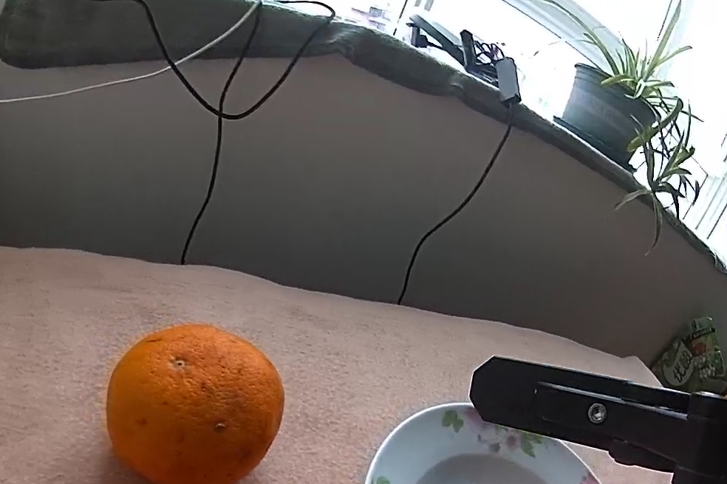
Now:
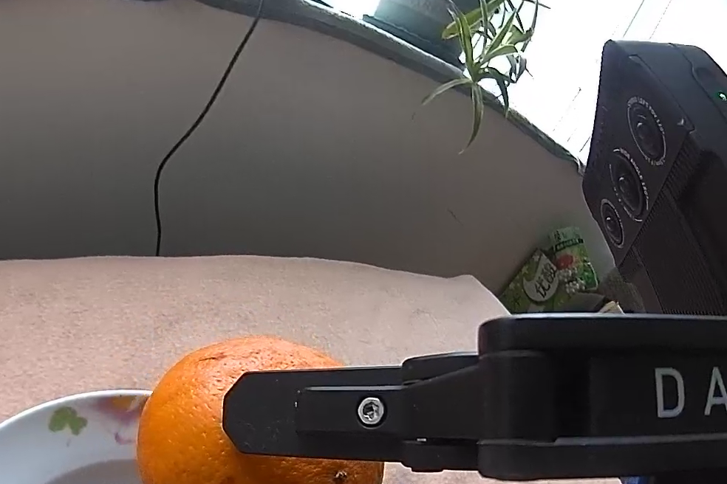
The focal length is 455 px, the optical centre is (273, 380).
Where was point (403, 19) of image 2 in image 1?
[591, 126]
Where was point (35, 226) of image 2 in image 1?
[305, 269]
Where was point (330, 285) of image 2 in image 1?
[555, 353]
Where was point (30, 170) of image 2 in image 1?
[314, 219]
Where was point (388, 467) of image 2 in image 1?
out of view
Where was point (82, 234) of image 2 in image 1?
[342, 283]
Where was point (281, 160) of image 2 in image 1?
[505, 244]
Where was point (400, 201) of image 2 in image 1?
[582, 288]
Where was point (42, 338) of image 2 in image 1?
[385, 361]
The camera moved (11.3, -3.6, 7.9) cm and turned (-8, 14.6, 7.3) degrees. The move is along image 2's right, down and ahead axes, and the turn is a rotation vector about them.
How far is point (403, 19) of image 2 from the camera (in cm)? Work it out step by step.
Same point in image 1: (591, 126)
Lens distortion: too large to triangulate
Depth by eye ≈ 38.0 cm
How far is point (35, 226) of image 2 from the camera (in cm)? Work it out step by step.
Same point in image 1: (305, 269)
Lens distortion: too large to triangulate
Depth by eye ≈ 35.3 cm
